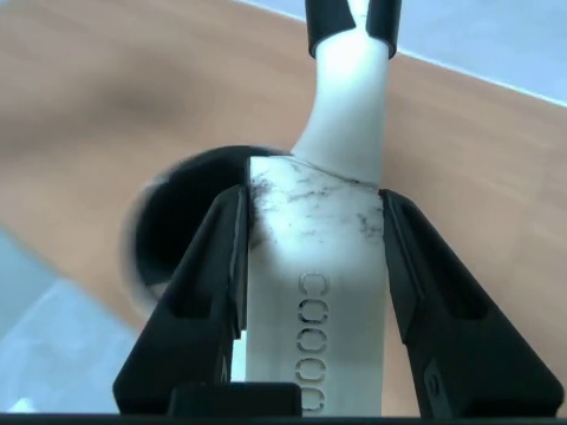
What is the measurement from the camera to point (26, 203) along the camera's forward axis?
1.896 feet

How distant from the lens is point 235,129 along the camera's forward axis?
63.6 centimetres

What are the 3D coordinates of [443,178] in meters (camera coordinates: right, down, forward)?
(0.225, -0.048, 0.540)

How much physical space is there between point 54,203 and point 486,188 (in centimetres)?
62.2

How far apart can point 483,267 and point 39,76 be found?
2.887 ft

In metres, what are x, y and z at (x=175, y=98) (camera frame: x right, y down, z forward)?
(-0.196, -0.207, 0.700)

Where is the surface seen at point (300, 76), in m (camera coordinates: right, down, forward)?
(0.031, -0.251, 0.708)

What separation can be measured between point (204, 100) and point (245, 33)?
0.221 metres

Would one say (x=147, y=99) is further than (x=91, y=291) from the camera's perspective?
Yes

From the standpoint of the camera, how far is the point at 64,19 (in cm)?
92.5

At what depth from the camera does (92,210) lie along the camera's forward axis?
55.8cm

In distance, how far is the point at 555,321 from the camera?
1.370ft

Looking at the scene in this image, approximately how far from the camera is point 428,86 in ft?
2.033

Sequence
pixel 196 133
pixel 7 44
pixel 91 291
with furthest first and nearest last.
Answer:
1. pixel 7 44
2. pixel 196 133
3. pixel 91 291

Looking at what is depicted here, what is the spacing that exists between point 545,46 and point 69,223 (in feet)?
2.290

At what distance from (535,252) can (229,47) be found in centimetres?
65.0

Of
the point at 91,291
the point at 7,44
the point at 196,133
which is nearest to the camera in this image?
the point at 91,291

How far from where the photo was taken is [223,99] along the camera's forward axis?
68.6 cm

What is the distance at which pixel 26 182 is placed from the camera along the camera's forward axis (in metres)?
0.606

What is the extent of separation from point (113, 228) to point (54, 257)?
82mm

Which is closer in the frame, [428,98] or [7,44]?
[428,98]

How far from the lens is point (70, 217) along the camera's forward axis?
21.82 inches

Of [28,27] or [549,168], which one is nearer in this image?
[549,168]
